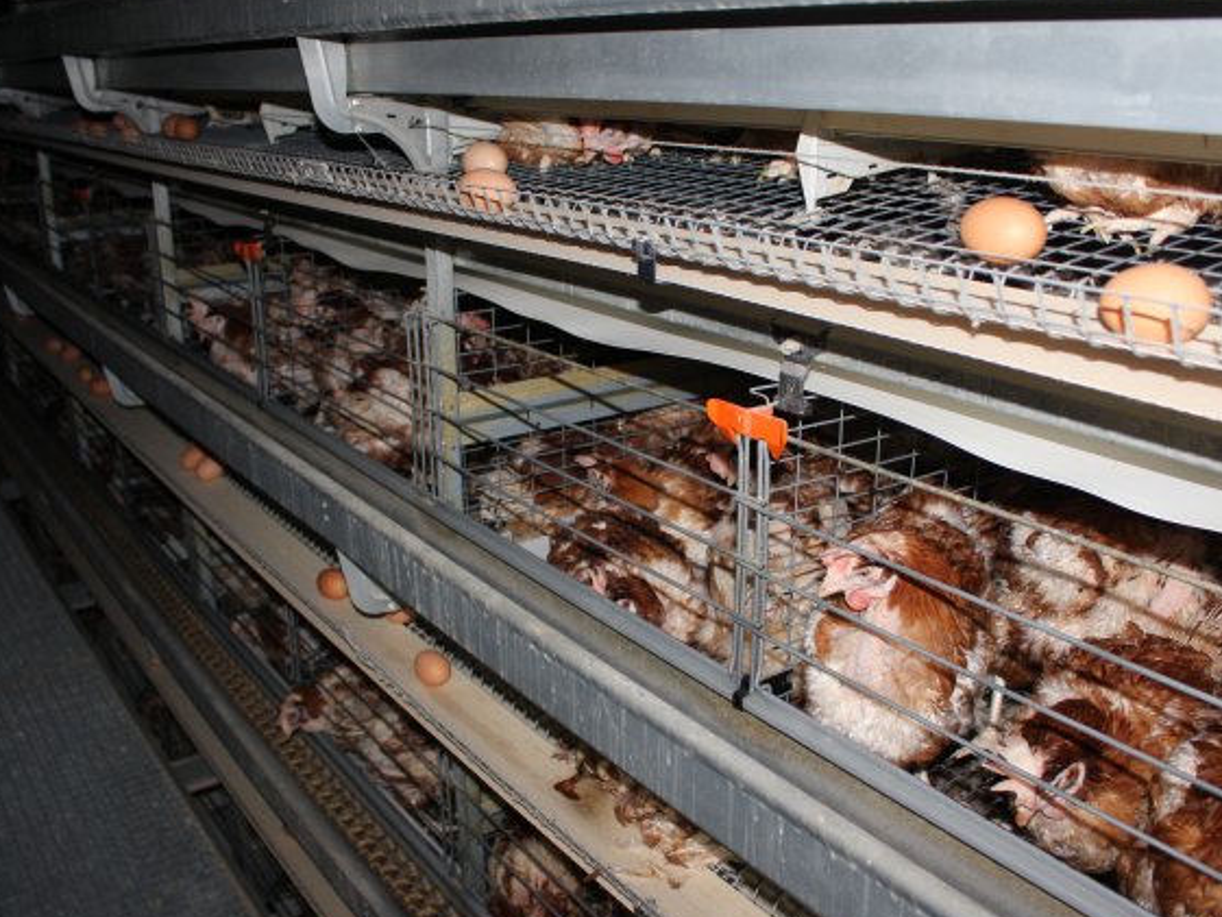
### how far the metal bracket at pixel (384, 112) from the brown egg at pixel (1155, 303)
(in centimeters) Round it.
71

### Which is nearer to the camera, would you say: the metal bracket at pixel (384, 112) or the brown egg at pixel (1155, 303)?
brown egg

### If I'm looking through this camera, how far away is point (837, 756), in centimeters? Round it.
87

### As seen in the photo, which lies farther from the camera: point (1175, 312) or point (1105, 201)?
point (1105, 201)

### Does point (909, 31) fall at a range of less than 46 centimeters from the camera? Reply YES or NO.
NO

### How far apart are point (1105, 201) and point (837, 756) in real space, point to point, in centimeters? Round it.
39

